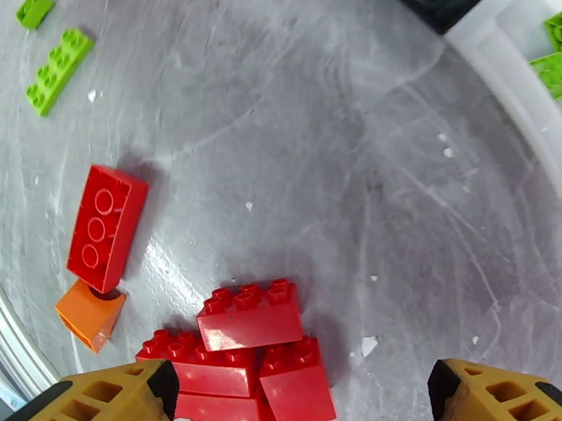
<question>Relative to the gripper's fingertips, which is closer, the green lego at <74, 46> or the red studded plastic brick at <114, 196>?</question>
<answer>red studded plastic brick</answer>
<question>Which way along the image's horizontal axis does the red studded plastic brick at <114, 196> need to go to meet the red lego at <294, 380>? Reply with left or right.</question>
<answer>right</answer>
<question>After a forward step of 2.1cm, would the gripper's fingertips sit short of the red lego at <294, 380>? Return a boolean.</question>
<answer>true</answer>
